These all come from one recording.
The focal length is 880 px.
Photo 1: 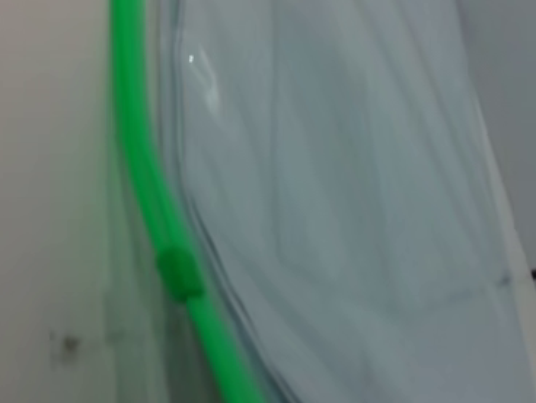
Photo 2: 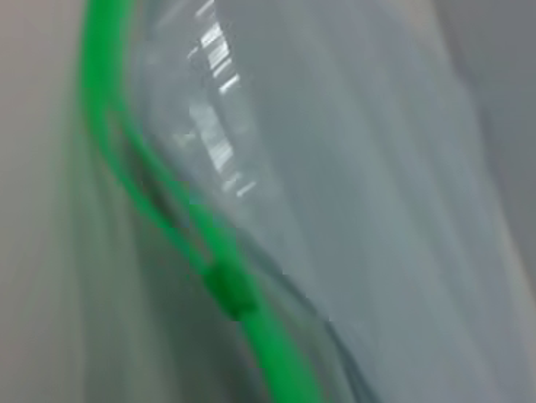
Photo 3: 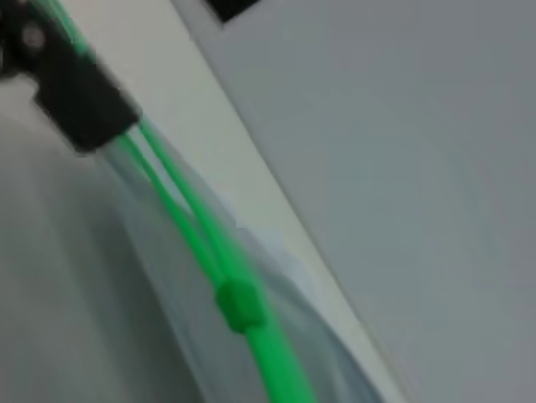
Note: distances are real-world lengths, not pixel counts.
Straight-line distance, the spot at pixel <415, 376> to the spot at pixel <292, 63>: 19.3 cm.
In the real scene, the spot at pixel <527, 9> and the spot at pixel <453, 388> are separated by 20.1 cm, point to point.
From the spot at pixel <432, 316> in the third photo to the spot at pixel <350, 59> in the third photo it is 14.9 cm.
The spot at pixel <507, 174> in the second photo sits 44.6 cm from the camera.
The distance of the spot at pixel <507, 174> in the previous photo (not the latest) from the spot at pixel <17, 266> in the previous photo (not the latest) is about 31.0 cm.
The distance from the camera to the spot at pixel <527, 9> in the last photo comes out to 43.1 cm.
